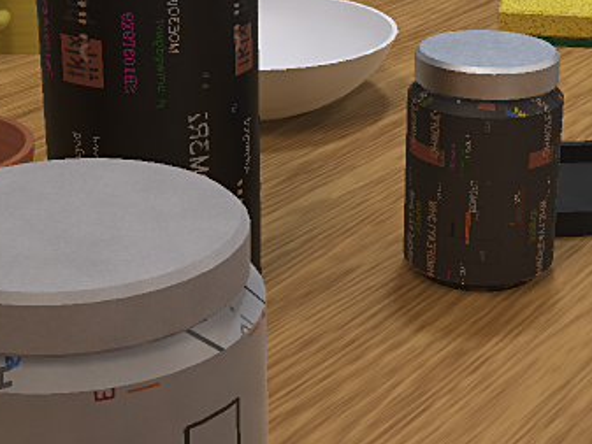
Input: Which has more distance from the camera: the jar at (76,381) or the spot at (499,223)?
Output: My answer is the spot at (499,223).
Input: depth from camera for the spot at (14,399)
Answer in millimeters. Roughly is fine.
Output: About 294 mm from the camera.
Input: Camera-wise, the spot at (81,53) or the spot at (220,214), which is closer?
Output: The spot at (220,214), it seems.
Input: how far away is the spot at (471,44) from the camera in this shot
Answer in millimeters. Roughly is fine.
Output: The camera is 604 mm from the spot at (471,44).
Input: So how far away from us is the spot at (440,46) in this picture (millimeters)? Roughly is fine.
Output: Around 602 mm.
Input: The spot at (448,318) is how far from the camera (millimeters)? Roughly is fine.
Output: Somewhere near 592 mm.
